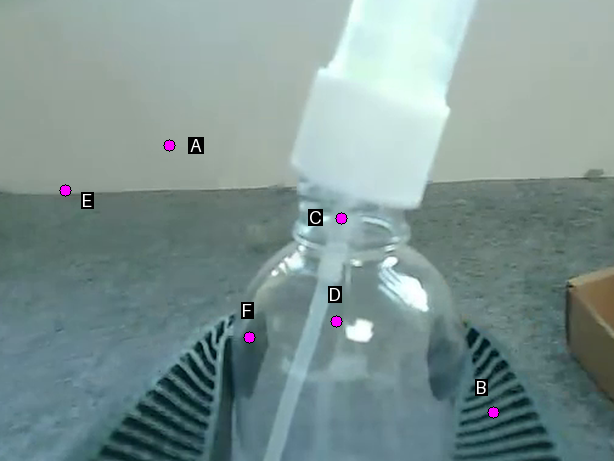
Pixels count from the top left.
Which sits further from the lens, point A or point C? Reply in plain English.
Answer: Depth comparison of point C and point A: the farther is point A.
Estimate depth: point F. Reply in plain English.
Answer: In this image, the depth of point F is roughly 10.0 cm.
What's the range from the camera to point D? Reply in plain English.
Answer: Measured from the camera, point D is 9.0 cm away.
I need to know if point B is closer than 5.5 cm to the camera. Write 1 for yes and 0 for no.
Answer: 0
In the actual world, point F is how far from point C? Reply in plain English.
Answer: The Euclidean distance from point F to point C measures 3.0 cm.
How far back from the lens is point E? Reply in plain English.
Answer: Point E lies at roughly 62.2 cm from the camera.
